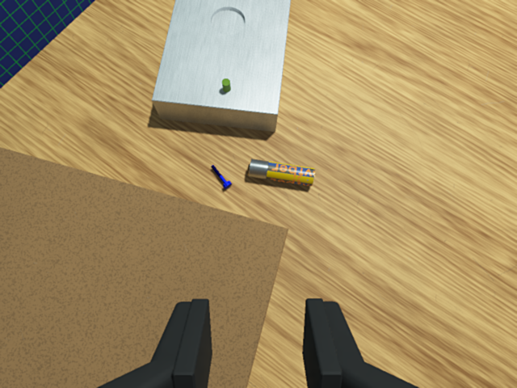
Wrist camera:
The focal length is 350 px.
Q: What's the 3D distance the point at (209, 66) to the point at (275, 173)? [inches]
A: 3.9 inches
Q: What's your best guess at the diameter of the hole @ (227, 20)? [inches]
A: 1.1 inches
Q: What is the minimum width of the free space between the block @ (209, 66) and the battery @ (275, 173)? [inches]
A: 1.2 inches
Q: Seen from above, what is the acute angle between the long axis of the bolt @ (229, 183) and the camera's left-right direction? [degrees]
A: 52 degrees
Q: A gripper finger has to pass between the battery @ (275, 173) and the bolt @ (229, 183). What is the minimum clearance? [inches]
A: 0.6 inches
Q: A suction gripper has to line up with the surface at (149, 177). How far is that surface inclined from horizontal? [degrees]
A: 0 degrees
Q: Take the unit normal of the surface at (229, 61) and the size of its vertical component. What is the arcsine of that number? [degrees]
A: 90 degrees
